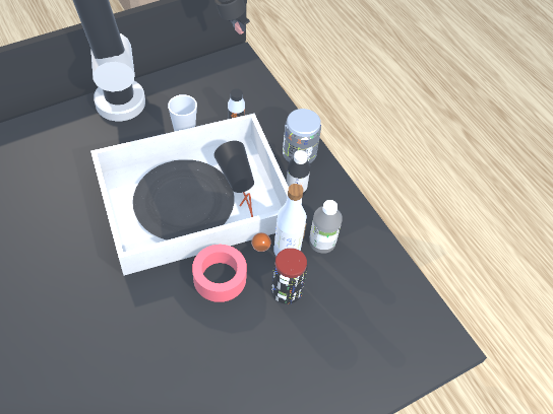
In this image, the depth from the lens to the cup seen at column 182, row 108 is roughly 158 cm.
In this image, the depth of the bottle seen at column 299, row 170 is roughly 146 cm.
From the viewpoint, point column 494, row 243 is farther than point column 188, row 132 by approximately 95 cm.
